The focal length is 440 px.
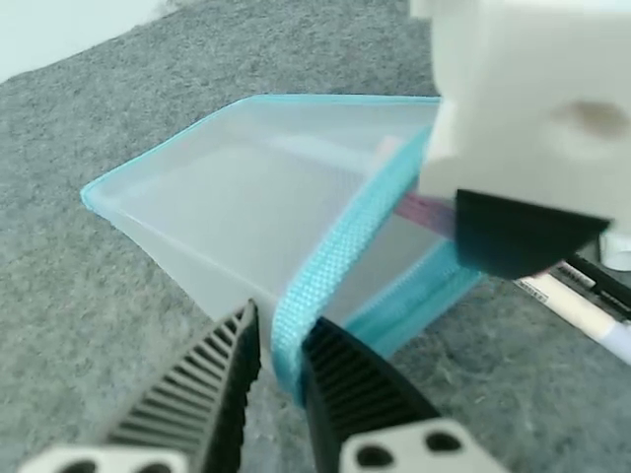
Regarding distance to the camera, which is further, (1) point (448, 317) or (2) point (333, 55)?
(2) point (333, 55)

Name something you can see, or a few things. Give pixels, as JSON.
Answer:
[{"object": "teal zipper band", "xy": [325, 267]}]

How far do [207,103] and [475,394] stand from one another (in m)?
0.255

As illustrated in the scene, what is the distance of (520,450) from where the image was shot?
0.167m

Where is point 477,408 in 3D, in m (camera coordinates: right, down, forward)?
(0.063, 0.066, 0.175)

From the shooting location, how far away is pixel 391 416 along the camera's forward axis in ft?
0.272

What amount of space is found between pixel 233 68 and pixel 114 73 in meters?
0.098

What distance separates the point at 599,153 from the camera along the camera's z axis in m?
0.064

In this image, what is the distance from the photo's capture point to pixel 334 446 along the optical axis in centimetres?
7.9

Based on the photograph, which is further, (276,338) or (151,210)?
(151,210)

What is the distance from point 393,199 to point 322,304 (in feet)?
0.103

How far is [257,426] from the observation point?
0.621 feet

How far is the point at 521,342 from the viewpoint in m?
0.182

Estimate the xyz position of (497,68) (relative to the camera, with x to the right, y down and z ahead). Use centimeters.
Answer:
(2.5, -2.3, 6.1)

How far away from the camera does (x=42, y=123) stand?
0.333 metres

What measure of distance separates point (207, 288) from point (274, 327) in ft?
0.361

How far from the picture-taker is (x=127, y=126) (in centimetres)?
32.1

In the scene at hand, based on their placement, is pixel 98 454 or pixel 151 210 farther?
pixel 151 210
